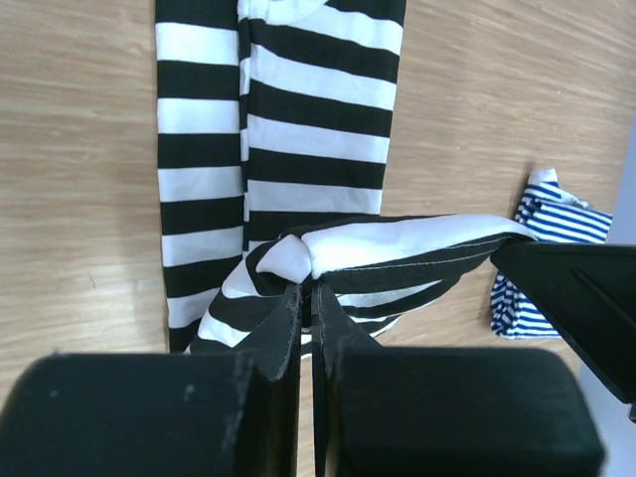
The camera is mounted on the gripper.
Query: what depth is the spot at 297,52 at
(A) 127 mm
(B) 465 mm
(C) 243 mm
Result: (C)
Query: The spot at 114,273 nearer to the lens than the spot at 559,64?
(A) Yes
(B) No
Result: (A)
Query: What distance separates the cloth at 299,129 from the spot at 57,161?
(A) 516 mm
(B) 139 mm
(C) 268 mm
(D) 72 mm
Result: (B)
